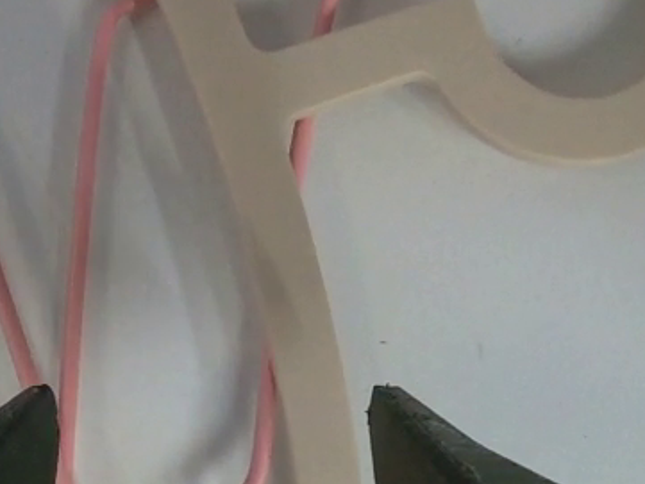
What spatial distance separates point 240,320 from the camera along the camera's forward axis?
19.1 centimetres

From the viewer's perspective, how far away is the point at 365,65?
0.609 ft

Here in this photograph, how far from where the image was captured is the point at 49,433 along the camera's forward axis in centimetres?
13.2

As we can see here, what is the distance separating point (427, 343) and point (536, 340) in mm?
27

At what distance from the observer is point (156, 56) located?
0.633ft

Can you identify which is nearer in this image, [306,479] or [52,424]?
[52,424]

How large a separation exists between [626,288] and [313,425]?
0.284 ft

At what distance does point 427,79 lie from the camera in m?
0.189

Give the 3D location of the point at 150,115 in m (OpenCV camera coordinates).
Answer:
(-0.043, -0.032, 0.193)

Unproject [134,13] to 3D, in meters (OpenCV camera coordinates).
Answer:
(-0.048, -0.057, 0.194)

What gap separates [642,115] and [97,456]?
0.524ft

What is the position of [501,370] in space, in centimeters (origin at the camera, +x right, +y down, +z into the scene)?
(4.4, 3.3, 19.9)

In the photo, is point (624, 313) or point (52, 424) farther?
point (624, 313)

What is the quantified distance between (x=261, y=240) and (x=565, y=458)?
96 millimetres

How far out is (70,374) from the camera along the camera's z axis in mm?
185

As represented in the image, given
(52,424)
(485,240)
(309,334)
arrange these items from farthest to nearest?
(485,240) → (309,334) → (52,424)

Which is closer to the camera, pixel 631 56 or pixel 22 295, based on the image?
pixel 22 295

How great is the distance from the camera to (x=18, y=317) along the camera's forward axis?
0.609ft

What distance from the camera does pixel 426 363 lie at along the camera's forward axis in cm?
19.7

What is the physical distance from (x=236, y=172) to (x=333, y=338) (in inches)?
1.75

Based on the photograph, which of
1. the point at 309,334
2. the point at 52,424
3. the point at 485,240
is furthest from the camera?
the point at 485,240

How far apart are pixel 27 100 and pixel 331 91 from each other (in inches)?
3.01

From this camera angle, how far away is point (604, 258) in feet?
0.669
